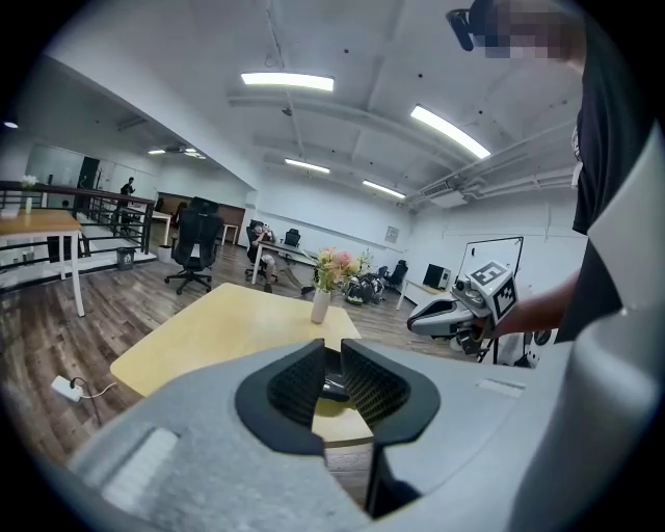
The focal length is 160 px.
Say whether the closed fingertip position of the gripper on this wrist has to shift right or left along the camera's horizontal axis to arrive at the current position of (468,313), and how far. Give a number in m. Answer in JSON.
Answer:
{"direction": "right", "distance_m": 0.209}

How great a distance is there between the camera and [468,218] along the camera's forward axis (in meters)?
3.093

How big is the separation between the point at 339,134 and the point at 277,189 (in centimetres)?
299.4

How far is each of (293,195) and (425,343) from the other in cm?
559.5

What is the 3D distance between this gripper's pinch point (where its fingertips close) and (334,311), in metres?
0.667

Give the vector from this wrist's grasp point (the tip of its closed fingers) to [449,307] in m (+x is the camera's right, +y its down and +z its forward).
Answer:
(0.202, 0.024, 0.129)

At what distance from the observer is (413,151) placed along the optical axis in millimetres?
2813

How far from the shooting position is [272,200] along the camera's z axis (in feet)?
17.029

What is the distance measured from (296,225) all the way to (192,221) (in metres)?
4.086

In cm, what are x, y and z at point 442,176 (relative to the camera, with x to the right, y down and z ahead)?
(279.0, -224.2, 320.1)

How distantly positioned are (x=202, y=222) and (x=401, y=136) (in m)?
3.583

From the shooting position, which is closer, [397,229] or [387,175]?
[387,175]

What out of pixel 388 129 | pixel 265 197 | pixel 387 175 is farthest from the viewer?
pixel 265 197

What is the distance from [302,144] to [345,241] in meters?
3.311

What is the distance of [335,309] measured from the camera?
78.0 cm

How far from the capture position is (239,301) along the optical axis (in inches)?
21.89

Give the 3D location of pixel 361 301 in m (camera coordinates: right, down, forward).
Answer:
(0.598, 0.795, 3.193)

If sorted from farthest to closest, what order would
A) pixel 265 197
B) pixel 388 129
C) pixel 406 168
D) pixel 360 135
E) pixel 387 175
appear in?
pixel 265 197 → pixel 387 175 → pixel 406 168 → pixel 360 135 → pixel 388 129

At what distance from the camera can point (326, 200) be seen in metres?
5.269

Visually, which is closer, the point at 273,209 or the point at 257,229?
the point at 257,229

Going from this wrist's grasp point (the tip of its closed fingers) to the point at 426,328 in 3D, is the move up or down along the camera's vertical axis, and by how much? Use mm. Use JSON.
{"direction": "down", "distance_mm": 54}

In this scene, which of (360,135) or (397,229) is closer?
(360,135)

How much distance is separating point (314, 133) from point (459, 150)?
3.260 metres

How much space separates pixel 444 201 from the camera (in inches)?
134.51

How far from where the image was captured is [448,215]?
12.532ft

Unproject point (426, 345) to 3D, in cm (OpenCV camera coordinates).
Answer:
(148.6, 129.2, 209.6)

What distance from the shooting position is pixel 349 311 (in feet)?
9.072
